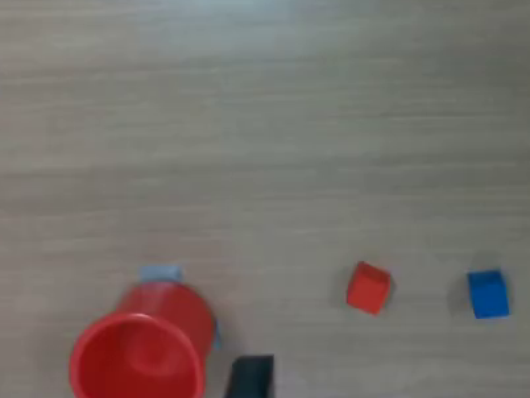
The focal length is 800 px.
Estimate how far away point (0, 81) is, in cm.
60.2
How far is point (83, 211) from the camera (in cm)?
62.0
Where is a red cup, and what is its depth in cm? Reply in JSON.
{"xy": [140, 360], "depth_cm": 63.7}
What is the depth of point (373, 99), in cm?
59.0
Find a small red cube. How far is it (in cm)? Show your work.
Location: (368, 291)
Endpoints: (361, 308), (377, 268)
Apparent size = sqrt((377 - 361)^2 + (308 - 268)^2) = 43 px
Real size: about 3.2 cm
Distance = focal length * real size / apparent size = 800 * 3.2 / 43 = 59.5 cm
